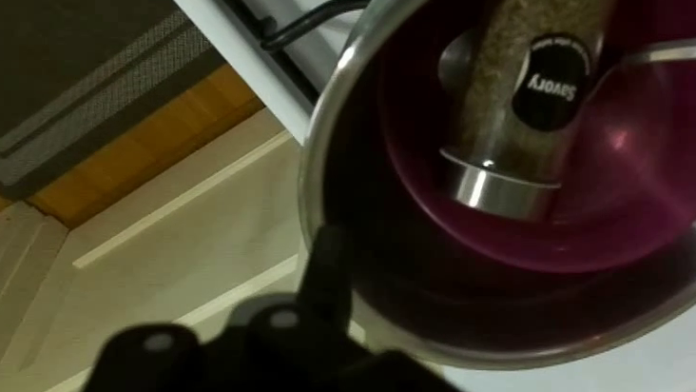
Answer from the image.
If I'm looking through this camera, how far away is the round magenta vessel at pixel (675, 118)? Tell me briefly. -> That's 9.6 in.
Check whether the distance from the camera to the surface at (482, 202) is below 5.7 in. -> no
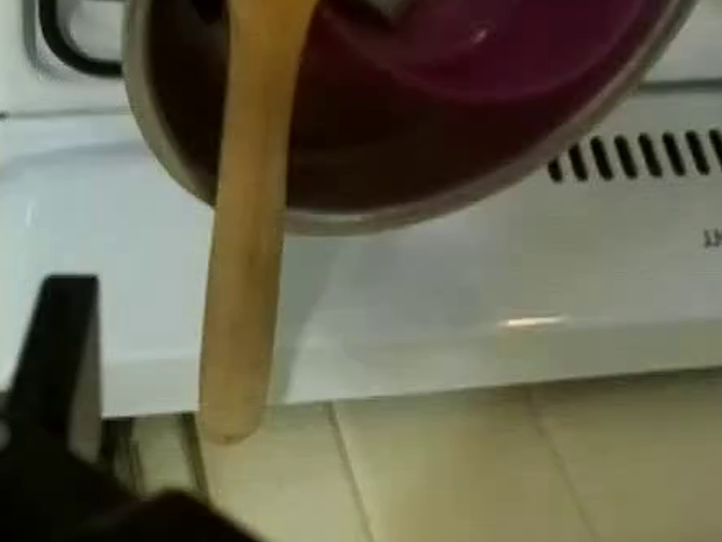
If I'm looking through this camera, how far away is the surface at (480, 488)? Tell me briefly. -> That's 18.9 in.
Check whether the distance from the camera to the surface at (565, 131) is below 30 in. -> yes
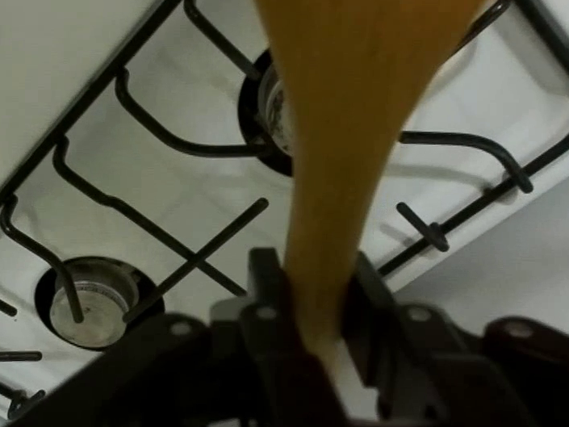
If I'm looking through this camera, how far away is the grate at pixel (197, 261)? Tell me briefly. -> That's 15.9 in.
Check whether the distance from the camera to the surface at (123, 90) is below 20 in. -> yes
